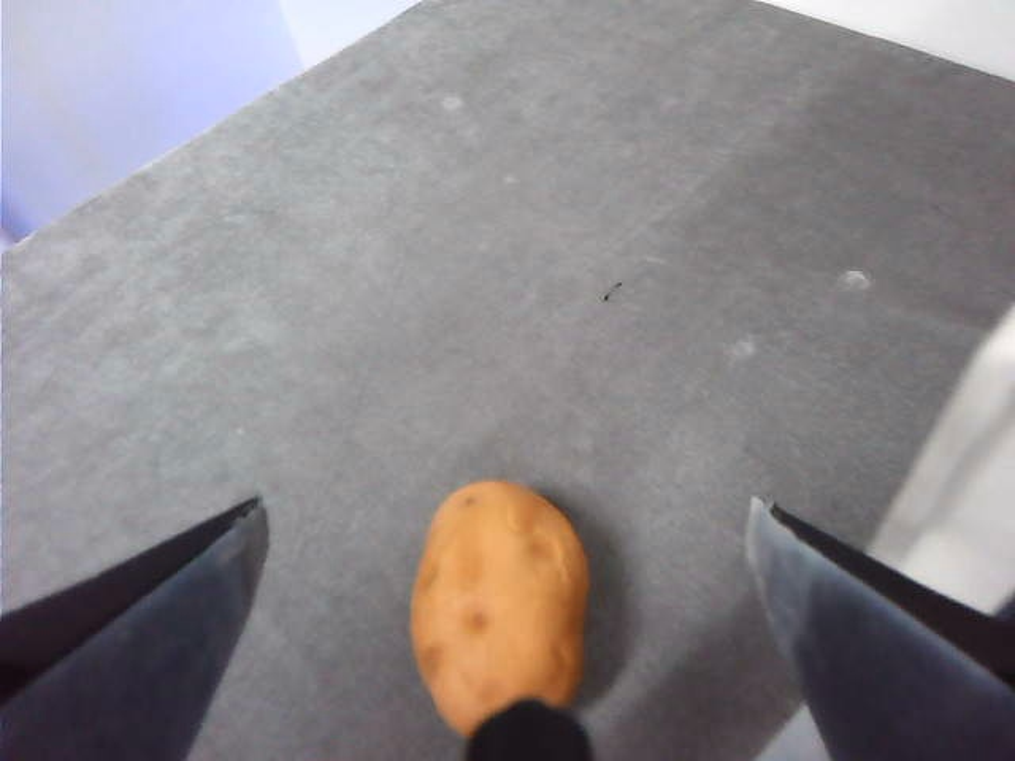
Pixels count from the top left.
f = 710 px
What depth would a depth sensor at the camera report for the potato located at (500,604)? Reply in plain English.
About 235 millimetres from the camera.
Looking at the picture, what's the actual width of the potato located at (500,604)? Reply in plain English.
62 millimetres, roughly.
